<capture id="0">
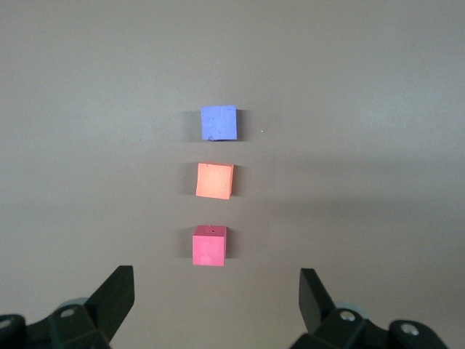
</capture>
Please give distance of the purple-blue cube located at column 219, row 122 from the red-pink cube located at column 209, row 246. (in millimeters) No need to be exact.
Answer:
230 millimeters
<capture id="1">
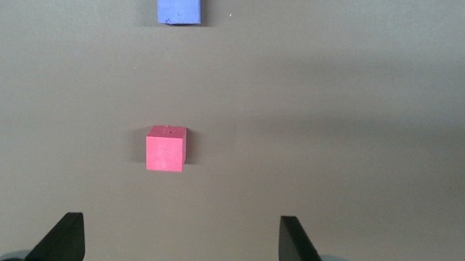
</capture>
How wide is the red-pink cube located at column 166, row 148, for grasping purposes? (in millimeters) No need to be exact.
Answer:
66 millimeters
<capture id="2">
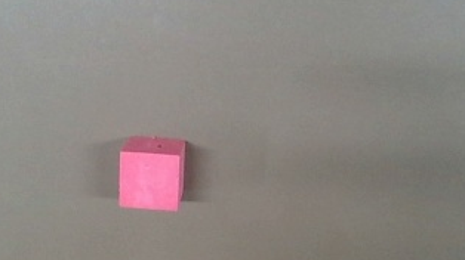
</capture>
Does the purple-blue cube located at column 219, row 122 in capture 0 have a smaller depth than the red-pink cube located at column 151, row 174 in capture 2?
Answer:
yes
